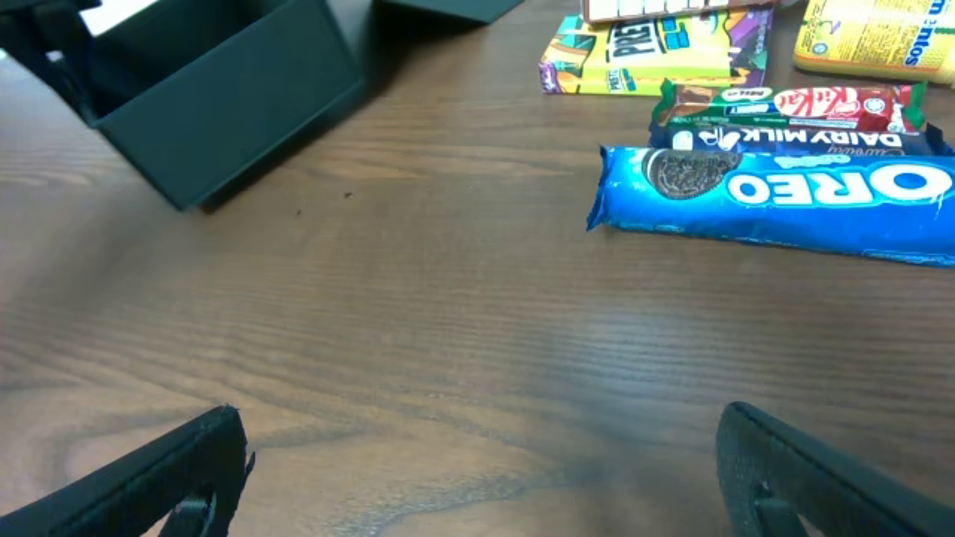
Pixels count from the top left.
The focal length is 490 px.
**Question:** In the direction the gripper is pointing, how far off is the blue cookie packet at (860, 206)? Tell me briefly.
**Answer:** 13.4 centimeters along the approach axis.

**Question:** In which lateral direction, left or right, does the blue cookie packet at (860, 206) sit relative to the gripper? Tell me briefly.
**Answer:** Hmm, right.

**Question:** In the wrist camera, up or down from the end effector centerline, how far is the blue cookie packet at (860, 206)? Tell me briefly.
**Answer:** Move 0.7 centimeters up.

